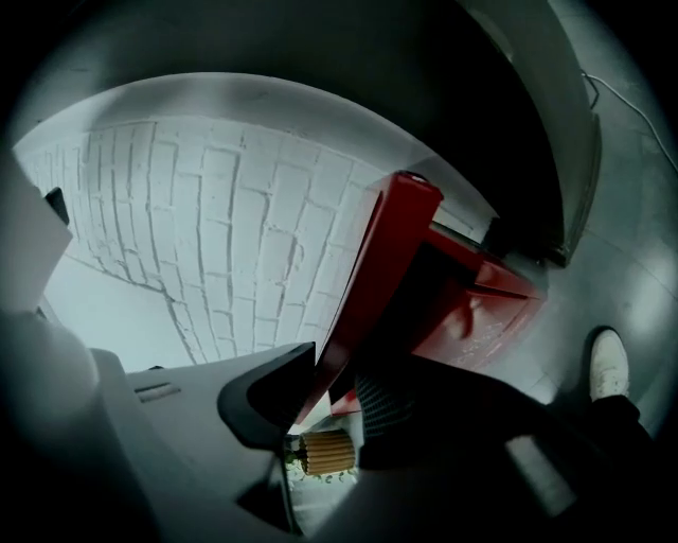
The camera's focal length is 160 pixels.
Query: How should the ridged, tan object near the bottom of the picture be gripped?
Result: Gently, by its ridged sides.
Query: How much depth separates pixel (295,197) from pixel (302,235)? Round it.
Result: Approximately 0.04 m.
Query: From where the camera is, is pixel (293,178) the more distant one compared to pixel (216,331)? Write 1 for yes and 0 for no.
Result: 0
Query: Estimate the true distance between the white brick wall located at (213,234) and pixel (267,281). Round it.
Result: Approximately 0.15 m.
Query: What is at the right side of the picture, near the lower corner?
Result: It is a person's foot in a white shoe.
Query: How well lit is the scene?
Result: The scene is dim, with very dark areas around the edges.
